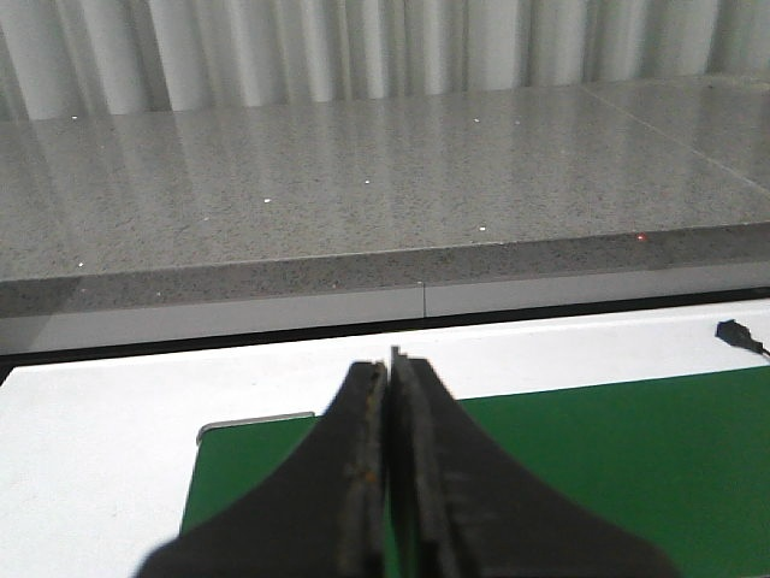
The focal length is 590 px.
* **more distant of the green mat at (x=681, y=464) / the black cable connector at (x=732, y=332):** The black cable connector.
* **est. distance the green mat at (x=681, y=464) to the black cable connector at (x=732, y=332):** 0.271 m.
